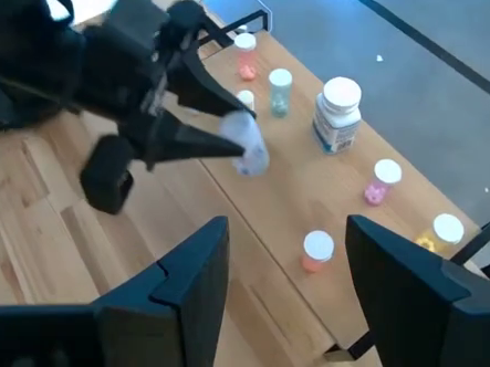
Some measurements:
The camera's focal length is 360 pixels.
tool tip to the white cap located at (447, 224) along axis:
19 centimetres
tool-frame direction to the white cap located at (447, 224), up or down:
down
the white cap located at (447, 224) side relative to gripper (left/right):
right
